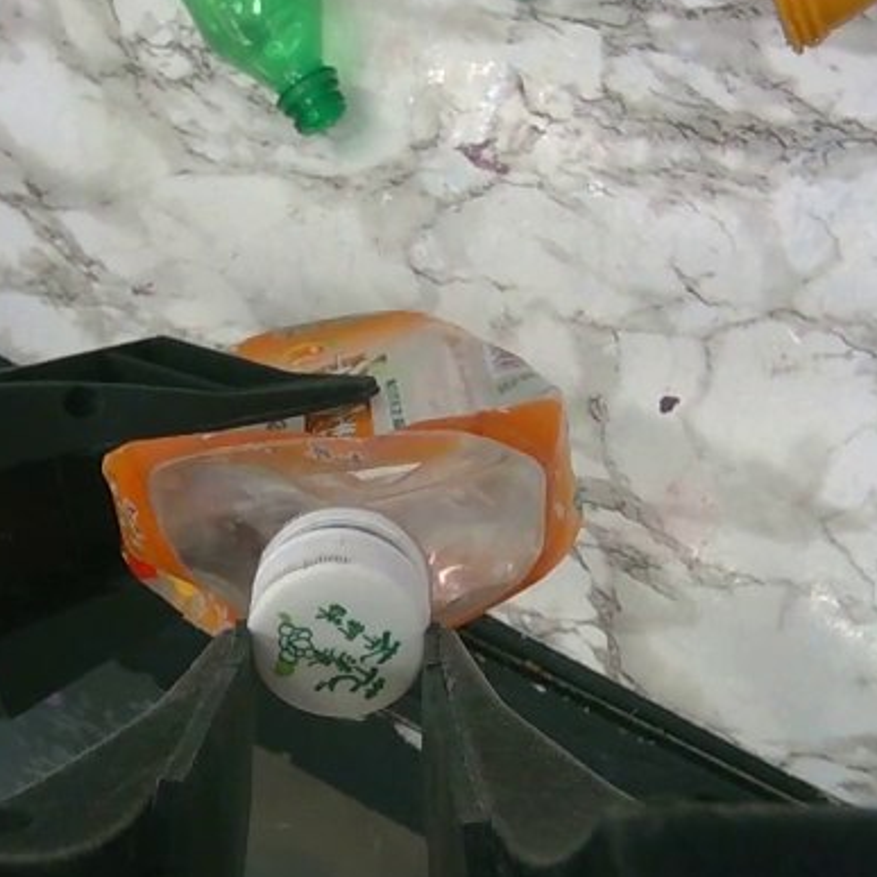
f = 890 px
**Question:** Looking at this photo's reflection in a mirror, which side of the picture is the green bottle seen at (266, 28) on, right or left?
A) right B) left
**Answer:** A

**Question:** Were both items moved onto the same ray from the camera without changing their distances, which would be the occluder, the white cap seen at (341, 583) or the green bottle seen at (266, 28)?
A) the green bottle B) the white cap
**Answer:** B

